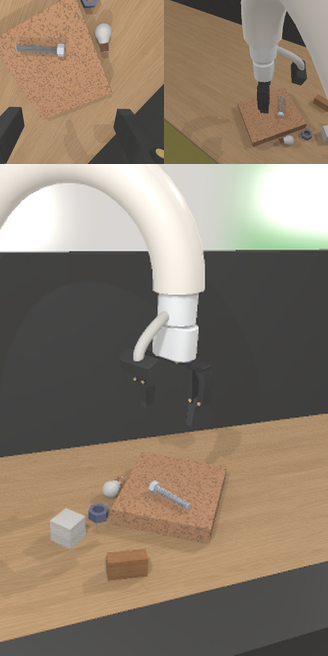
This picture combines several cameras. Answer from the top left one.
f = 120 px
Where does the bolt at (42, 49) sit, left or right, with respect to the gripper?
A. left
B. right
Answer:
A. left
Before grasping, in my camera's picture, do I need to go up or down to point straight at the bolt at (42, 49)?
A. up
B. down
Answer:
A. up
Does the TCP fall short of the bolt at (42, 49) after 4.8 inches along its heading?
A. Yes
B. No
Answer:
B. No
